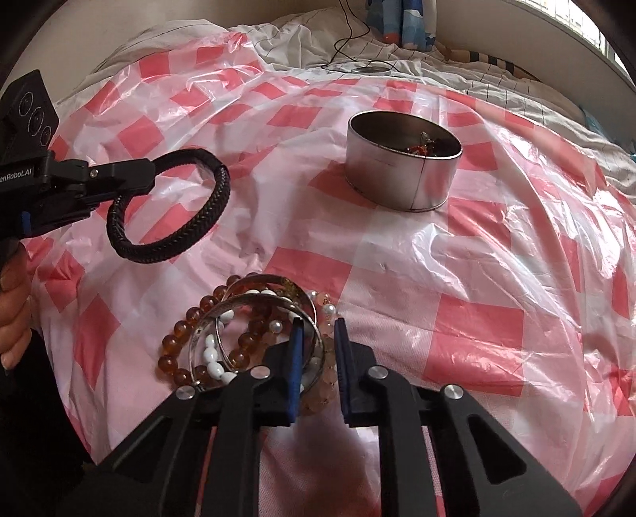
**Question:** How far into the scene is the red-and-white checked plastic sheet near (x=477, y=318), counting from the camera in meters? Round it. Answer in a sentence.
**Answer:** That's 0.12 m.

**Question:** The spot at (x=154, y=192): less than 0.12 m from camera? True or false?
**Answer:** False.

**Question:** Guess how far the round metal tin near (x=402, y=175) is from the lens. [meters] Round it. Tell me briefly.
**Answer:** 0.16 m.

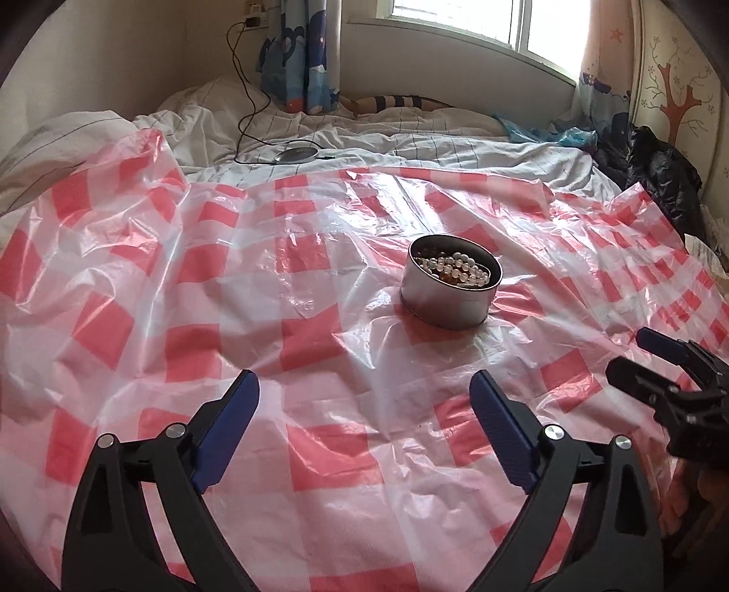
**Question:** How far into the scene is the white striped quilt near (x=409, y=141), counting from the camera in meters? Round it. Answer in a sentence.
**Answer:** That's 0.67 m.

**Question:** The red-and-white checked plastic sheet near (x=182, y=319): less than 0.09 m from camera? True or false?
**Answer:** False.

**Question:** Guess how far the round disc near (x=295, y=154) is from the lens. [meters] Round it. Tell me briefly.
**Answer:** 0.57 m.

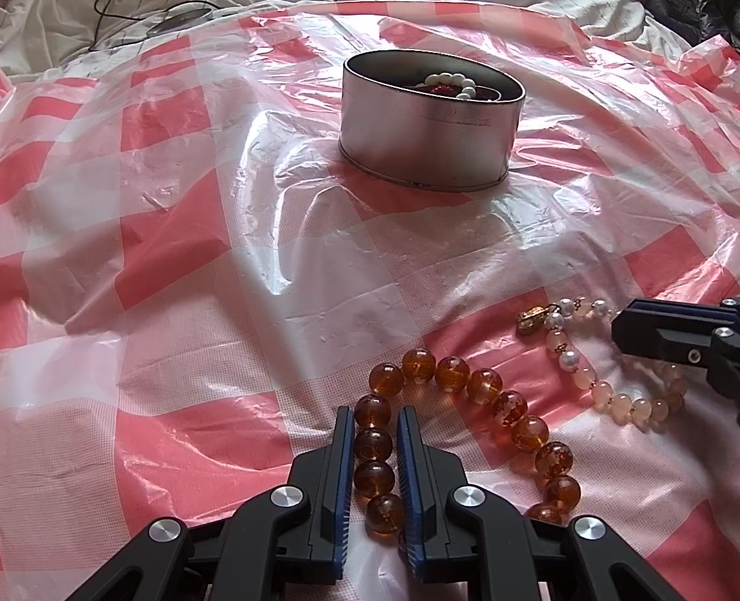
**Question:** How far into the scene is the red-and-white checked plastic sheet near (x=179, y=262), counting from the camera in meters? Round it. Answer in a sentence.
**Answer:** That's 0.14 m.

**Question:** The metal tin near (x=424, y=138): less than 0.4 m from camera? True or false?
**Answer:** True.

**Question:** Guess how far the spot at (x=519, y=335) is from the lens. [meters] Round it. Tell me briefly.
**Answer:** 0.14 m.

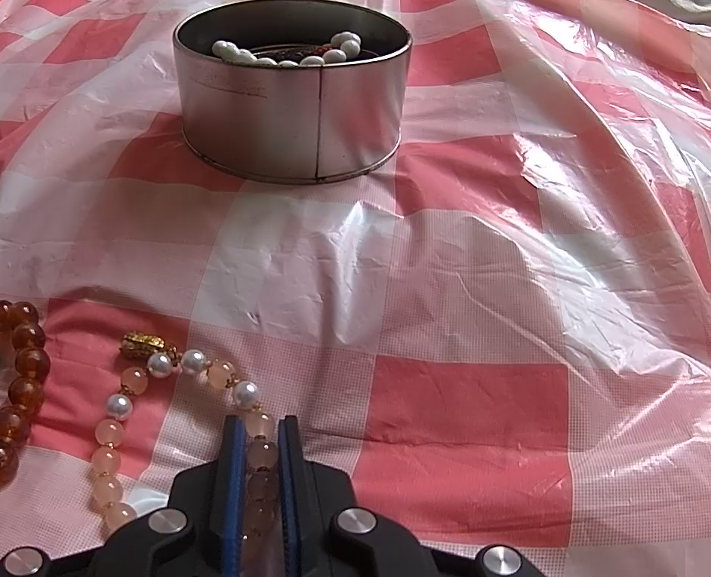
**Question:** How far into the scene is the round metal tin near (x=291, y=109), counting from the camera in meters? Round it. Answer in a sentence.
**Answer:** That's 0.15 m.

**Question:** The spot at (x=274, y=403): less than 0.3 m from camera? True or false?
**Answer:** True.

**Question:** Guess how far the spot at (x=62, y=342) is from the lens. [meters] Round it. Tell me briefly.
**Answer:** 0.12 m.

